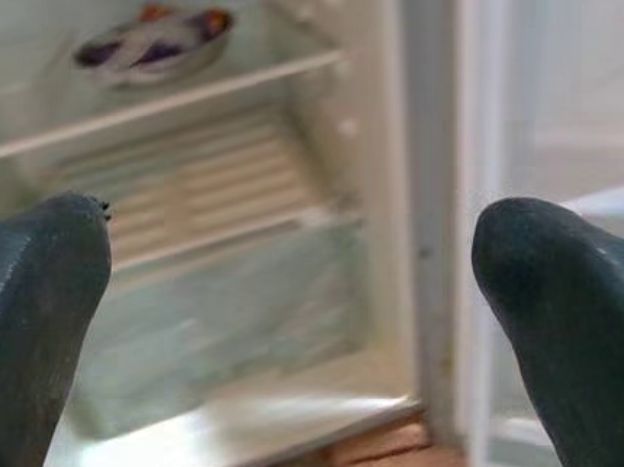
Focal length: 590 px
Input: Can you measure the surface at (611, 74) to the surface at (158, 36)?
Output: Around 39.0 cm.
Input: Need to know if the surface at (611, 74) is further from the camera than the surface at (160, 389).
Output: Nope.
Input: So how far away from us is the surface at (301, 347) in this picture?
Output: Around 75.7 cm.
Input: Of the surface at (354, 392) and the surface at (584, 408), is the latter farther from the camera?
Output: Nope.
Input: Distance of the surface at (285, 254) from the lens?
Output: Around 64.8 cm.
